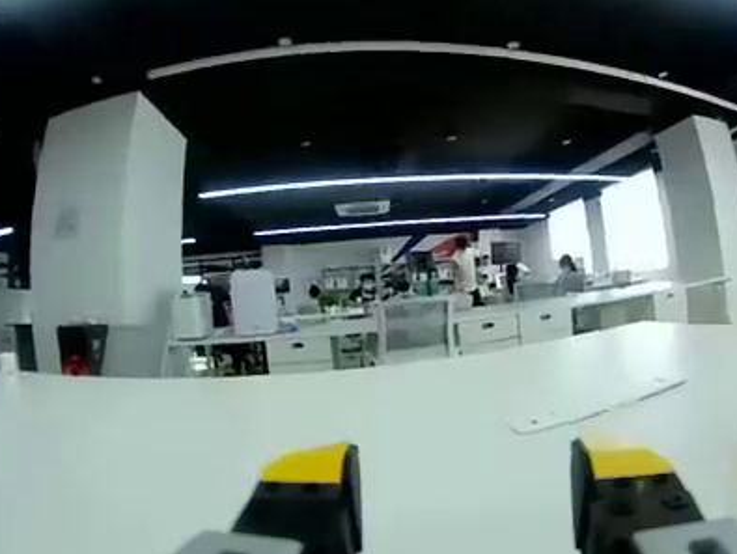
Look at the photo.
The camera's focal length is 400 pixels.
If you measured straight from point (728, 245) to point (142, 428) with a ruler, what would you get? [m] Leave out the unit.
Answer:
4.64
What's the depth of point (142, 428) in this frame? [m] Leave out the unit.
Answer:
0.54
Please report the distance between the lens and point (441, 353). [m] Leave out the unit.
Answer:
2.19
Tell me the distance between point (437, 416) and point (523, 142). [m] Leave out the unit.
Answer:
4.28
